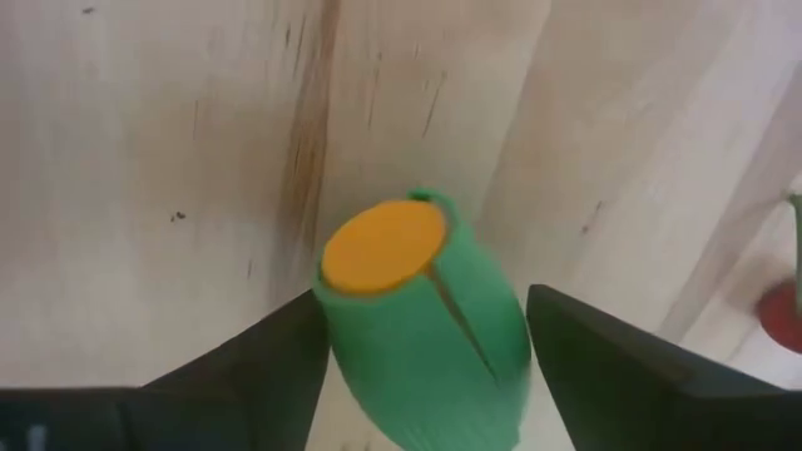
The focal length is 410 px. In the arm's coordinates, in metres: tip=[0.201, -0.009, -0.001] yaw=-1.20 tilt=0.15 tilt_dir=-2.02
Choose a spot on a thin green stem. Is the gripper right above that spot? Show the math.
Thin green stem: pixel (795, 198)
Going straight down, the gripper lands at: (437, 296)
Error right in the picture ≈ 0.116 m
Error up in the picture ≈ 0.017 m
Picture right, in the arm's axes = (cos(yaw), sin(yaw)) = (cos(-1.20), sin(-1.20)) = (0.362, -0.932)
Picture up, in the arm's axes = (-sin(yaw), cos(yaw)) = (0.932, 0.362)
Move = error right × picture right + error up × picture up = 0.116 × (0.362, -0.932) + 0.017 × (0.932, 0.362) = (0.058, -0.102) m
New position = tip + move = (0.201, -0.009) + (0.058, -0.102) = (0.259, -0.111) m
Length of the move = √(0.058² + (-0.102)²) = 0.117 m
Lined up (within 0.02 m)? 0.117 ≥ 0.02, so no
